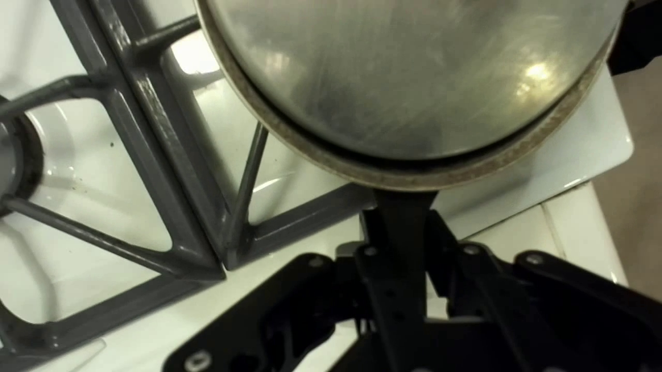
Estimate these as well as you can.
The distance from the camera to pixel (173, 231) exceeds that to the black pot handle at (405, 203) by 8.8 cm.
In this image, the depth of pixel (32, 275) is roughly 25.4 cm.
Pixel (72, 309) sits 25.4 cm from the camera.
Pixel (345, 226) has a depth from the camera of 24.5 cm.
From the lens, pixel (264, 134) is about 20.8 cm away.
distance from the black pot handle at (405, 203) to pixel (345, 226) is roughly 10.6 cm
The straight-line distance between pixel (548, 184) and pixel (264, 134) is 18.8 cm.
